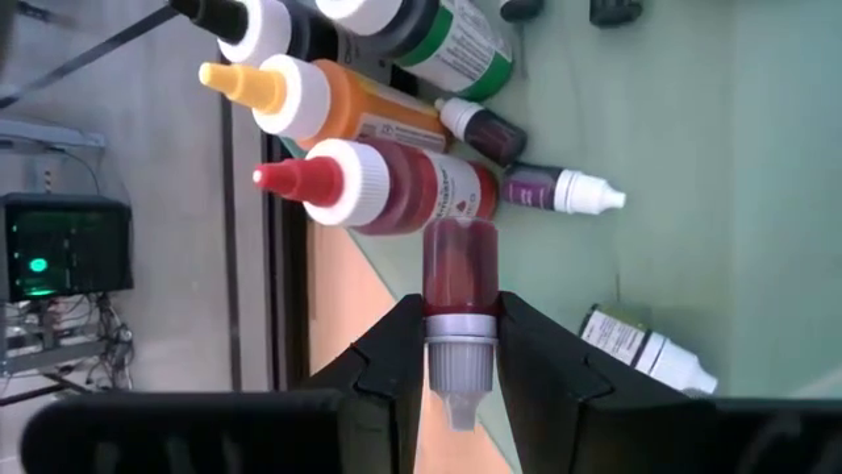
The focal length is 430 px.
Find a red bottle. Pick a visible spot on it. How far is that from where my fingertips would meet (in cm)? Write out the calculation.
Where the fingertips would meet: pixel (463, 315), depth ~ 11.0 cm
Red bottle: pixel (375, 184), depth ~ 13.2 cm
Forward = object depth - fingertip depth = 13.2 - 11.0 = 2.2 cm
Right of the fingertips ~ -2.5 cm
Down from the fingertips ~ -3.6 cm
Total distance = sqrt(forward**2 + right**2 + down**2) = sqrt(2.2**2 + (-2.5)**2 + (-3.6)**2) = 4.9 cm
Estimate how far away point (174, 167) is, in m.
1.893
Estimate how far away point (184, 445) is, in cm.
3.5
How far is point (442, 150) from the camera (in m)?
0.211
